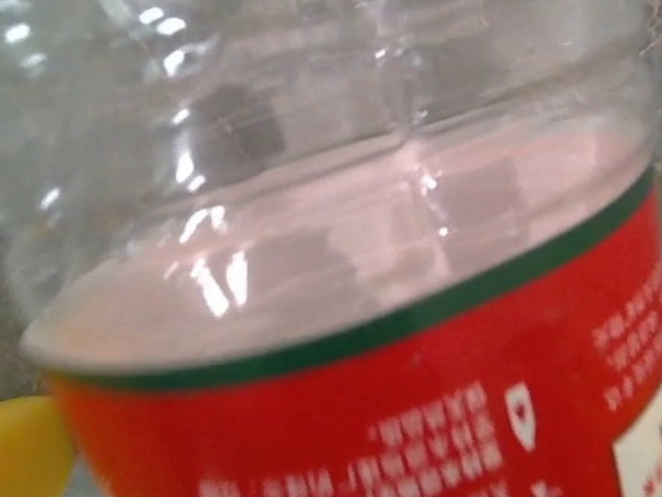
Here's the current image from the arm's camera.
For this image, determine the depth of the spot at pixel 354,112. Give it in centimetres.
9.5
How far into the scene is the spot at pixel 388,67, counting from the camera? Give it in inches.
3.7
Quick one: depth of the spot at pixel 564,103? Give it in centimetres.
10.4
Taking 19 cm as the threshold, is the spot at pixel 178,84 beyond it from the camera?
nope
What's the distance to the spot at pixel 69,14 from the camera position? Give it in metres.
0.082
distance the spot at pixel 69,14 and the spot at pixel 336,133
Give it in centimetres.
4.3
